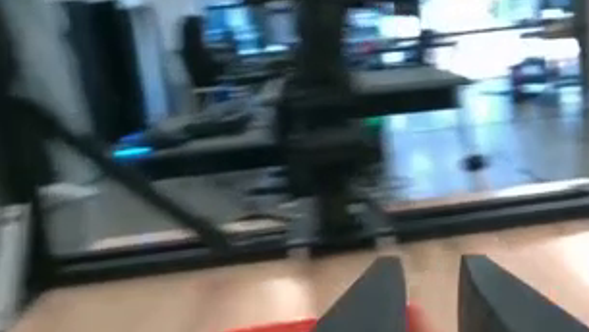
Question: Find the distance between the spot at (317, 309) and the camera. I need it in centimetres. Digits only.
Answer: 61.8

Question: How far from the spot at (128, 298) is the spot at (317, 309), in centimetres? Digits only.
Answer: 23.1

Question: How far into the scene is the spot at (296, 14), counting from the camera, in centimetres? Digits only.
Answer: 63.5

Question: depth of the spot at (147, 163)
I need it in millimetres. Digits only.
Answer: 1307

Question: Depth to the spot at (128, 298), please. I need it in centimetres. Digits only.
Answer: 72.2

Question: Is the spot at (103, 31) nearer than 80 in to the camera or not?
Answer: No.

